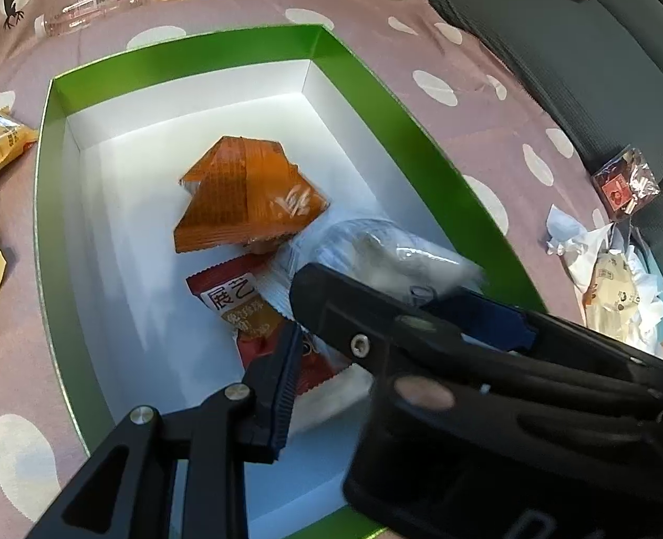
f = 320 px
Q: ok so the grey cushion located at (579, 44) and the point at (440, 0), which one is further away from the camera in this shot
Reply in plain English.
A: Looks like the point at (440, 0).
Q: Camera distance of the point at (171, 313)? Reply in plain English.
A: About 158 mm from the camera.
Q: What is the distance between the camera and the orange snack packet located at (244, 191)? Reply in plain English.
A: It's roughly 138 mm from the lens.
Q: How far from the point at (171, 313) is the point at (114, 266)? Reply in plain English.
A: They're about 47 mm apart.
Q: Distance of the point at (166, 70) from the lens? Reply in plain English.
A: 164 mm, roughly.
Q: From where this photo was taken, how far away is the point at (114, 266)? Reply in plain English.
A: That's 157 mm.
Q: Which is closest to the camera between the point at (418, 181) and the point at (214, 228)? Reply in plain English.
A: The point at (214, 228) is in front.
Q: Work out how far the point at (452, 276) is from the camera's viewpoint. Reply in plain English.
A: Maybe 105 mm.
